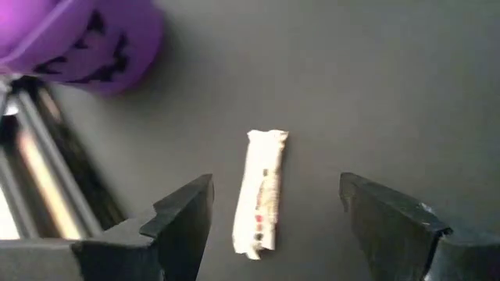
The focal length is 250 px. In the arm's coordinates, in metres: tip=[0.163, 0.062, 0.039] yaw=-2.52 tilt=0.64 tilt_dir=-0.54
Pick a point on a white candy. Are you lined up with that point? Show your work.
White candy: pixel (262, 193)
Spot straight below the gripper: (293, 191)
Offset right in the image ≈ -0.016 m
Offset up in the image ≈ -0.001 m
Image right, in the arm's axes = (cos(yaw), sin(yaw)) = (cos(-2.52), sin(-2.52)) = (-0.813, -0.582)
Image up, in the arm's axes = (-sin(yaw), cos(yaw)) = (0.582, -0.813)
Move = offset right * image right + offset up * image up = -0.016 * (-0.813, -0.582) + (-0.001) * (0.582, -0.813) = (0.012, 0.010) m
Goal = tip + move = (0.163, 0.062) + (0.012, 0.010) = (0.175, 0.072) m
Distance to move = sqrt(0.012^2 + 0.010^2) = 0.016 m
Lined up (within 0.02 m)? 0.016 < 0.02, so yes
